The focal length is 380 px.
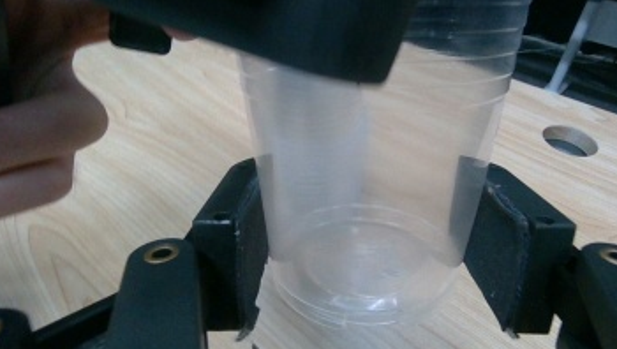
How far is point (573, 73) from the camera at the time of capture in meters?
1.66

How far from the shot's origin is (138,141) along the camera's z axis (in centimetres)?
36.8

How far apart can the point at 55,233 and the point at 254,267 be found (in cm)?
26.4

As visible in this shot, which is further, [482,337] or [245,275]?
[482,337]

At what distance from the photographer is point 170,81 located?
0.45 meters

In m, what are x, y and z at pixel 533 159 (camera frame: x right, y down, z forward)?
(0.208, -0.014, 0.343)

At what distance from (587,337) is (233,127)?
0.35m

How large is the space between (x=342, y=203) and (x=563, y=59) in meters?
1.76

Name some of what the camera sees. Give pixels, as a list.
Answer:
- clear plastic cup (376,196)

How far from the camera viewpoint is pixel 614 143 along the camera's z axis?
1.179 ft

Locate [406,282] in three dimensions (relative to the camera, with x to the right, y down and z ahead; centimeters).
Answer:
(2.3, 2.5, 8.8)

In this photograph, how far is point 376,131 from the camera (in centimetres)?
6.9

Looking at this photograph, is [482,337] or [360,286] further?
[482,337]

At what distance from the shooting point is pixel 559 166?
0.34 m

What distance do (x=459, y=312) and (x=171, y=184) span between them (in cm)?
23.9

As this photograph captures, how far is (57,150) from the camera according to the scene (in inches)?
5.22

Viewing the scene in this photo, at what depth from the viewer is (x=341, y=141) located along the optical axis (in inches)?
2.81

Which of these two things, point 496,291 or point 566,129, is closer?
point 496,291
